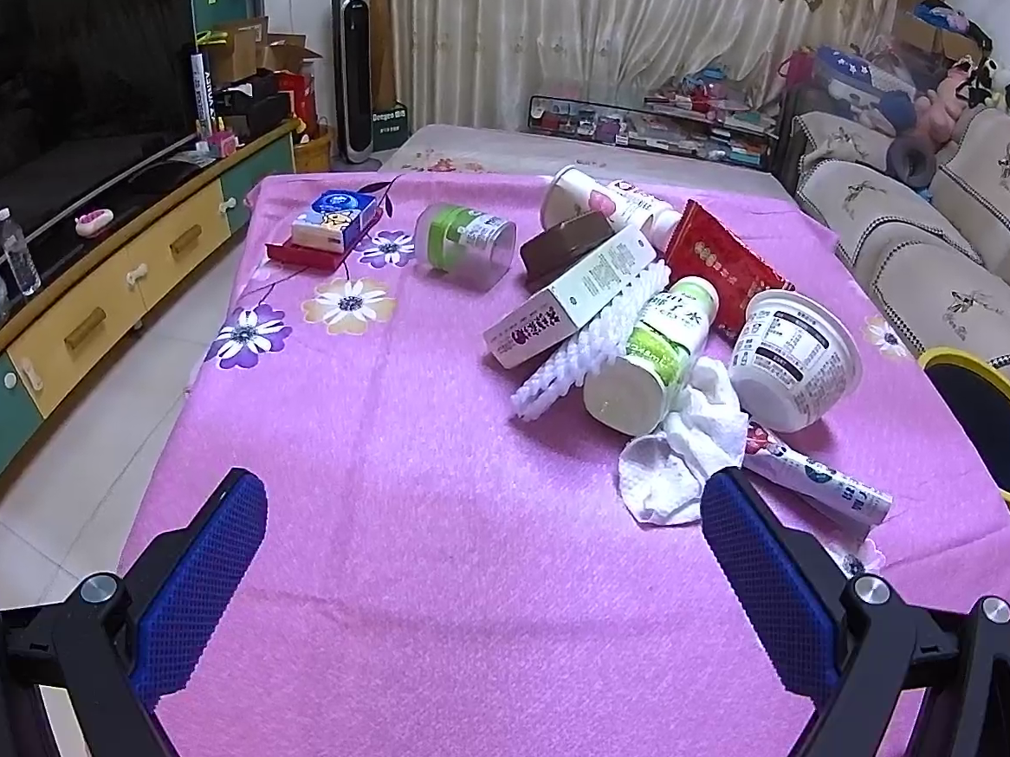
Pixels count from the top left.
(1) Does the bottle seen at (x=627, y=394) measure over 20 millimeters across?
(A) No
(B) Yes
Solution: B
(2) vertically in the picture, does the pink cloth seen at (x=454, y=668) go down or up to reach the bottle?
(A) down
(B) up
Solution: B
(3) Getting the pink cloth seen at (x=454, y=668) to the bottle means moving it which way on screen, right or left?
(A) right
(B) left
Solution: A
